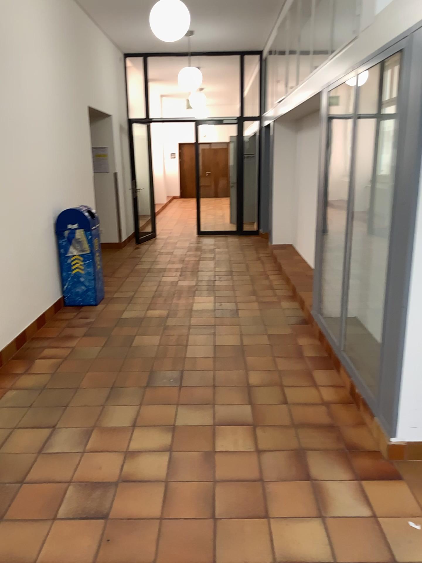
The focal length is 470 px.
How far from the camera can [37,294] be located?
4422mm

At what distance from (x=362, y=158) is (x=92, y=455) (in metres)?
2.97

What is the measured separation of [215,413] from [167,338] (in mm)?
1296

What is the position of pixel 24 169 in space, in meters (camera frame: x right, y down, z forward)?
(-1.65, -0.94, 4.16)

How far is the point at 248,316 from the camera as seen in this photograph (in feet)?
15.5

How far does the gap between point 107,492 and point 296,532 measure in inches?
36.3

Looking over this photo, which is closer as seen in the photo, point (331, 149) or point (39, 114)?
point (331, 149)

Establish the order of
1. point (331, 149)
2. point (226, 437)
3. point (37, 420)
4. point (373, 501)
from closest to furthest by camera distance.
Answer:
point (373, 501) → point (226, 437) → point (37, 420) → point (331, 149)

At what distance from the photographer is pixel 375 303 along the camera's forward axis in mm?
3607

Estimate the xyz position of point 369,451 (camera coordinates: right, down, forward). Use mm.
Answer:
(887, 978, 2605)

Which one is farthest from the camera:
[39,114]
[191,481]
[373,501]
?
[39,114]

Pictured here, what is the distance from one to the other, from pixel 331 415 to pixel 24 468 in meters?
1.83

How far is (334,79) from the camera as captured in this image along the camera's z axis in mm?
3855

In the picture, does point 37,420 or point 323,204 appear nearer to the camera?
point 37,420

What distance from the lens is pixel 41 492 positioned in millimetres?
2314

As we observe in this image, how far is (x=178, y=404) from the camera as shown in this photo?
3.11 meters

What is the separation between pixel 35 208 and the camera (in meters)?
4.41

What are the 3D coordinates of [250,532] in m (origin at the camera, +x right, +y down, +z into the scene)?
(0.18, 1.13, 2.05)

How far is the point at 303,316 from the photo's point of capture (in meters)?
4.73

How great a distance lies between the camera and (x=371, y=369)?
10.4 ft

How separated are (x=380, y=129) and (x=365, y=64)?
0.63 metres

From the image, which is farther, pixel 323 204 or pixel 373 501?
pixel 323 204

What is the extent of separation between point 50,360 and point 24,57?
2653 mm
